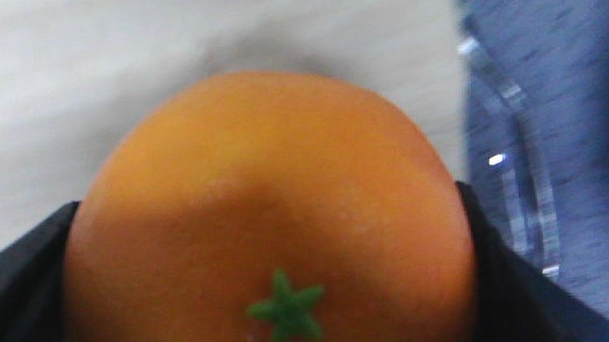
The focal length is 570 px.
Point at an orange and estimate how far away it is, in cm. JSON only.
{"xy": [265, 187], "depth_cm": 8.4}
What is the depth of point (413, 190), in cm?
9.0
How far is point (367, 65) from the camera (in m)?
0.167
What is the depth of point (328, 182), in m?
0.085
